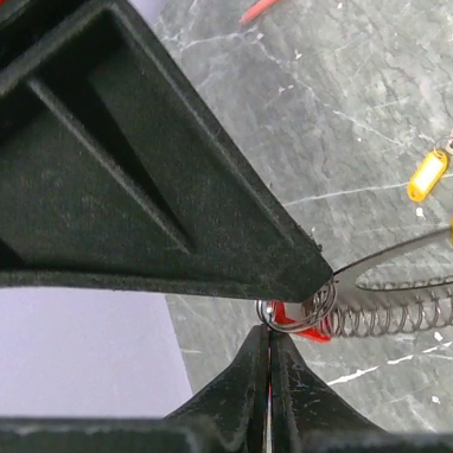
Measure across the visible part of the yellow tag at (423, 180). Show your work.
Real span ~ 4.8 cm
Edge pixels: (411, 198), (444, 151)
Span in pixels = sqrt((444 - 411)**2 + (198 - 151)**2) = 57 px
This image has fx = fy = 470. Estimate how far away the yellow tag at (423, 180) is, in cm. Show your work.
Depth = focal length * real span / span in pixels = 470 * 4.8 / 57 = 39.6 cm
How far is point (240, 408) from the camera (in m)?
0.082
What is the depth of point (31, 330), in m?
0.650
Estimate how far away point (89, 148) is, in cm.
9.8
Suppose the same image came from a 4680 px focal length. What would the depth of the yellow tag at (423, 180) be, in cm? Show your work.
Depth = focal length * real span / span in pixels = 4680 * 4.8 / 57 = 394.1 cm
